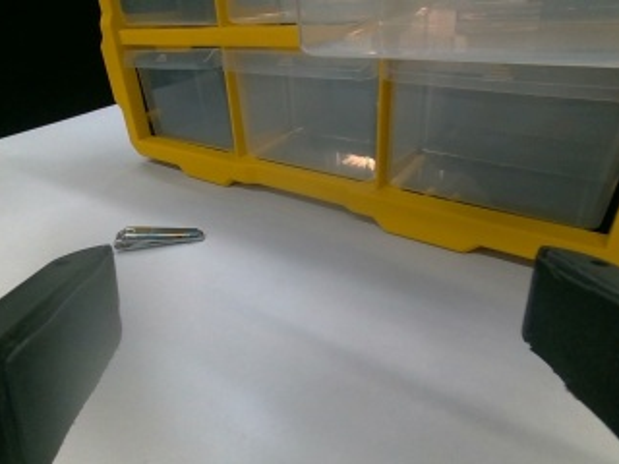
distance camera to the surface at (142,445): 6 inches
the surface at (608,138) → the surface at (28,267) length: 13 inches
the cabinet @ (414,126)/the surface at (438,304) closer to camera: The surface at (438,304)
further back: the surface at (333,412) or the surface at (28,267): The surface at (28,267)
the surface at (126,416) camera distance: 6 inches
